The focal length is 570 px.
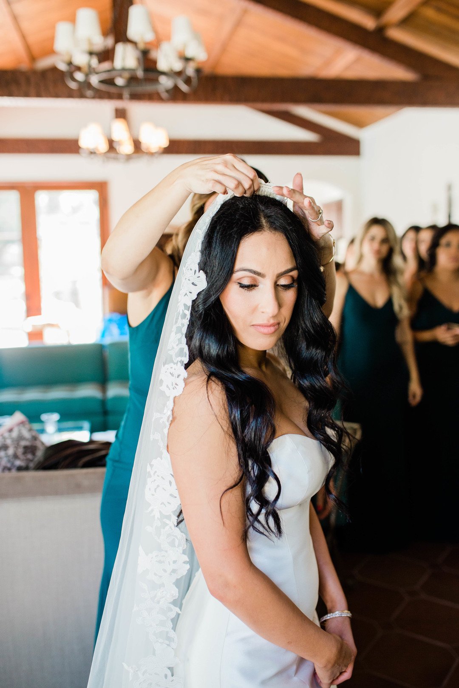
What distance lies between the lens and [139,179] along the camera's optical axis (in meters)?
9.02

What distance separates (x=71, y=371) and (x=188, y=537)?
13.2 feet

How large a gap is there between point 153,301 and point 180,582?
0.68m

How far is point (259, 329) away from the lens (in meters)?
1.08

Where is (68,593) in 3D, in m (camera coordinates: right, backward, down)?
(-0.53, -1.90, 0.83)

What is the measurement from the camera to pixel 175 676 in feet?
3.79

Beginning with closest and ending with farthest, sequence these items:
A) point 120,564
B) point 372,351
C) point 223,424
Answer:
point 223,424 → point 120,564 → point 372,351

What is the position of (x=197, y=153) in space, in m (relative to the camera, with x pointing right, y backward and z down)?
(-0.50, -8.88, -2.96)

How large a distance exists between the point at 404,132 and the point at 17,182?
5.72 metres

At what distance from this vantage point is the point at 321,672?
111 centimetres

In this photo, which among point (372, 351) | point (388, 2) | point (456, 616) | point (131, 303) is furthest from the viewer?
point (388, 2)

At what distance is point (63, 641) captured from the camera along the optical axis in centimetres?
191

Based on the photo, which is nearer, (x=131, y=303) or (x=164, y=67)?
(x=131, y=303)

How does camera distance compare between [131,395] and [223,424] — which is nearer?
[223,424]

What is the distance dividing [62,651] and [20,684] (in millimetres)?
165

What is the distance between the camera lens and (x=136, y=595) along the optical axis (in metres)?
1.15

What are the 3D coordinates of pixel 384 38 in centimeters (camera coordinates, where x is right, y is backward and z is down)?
(154, -568, -303)

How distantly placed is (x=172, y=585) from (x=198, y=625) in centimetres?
11

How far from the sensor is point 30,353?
16.4ft

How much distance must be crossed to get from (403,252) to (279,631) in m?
3.01

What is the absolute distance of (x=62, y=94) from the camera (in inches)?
214

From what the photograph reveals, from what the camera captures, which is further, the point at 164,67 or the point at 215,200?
the point at 164,67

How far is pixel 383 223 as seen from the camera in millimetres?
3039
